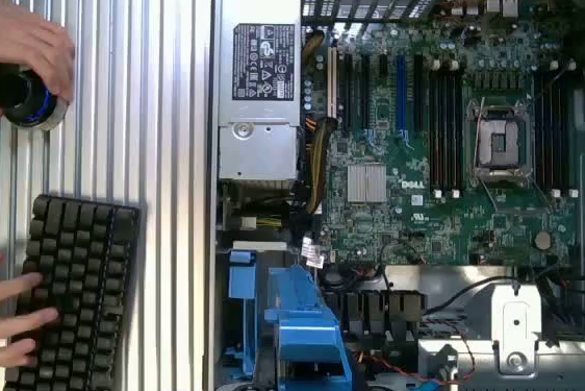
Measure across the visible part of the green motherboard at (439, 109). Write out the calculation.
Actual size ≈ 28.2 cm
Opposite edges: (435, 22), (447, 264)
Apparent size = sqrt((447 - 435)^2 + (264 - 22)^2) = 242 px
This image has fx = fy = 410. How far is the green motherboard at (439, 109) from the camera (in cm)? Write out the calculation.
Distance = focal length * actual size / apparent size = 410 * 28.2 / 242 = 47.8 cm
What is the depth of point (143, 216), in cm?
49.7
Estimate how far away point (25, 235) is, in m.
0.492
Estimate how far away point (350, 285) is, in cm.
45.6
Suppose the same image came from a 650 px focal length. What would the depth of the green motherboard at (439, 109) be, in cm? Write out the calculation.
Distance = focal length * actual size / apparent size = 650 * 28.2 / 242 = 75.7 cm
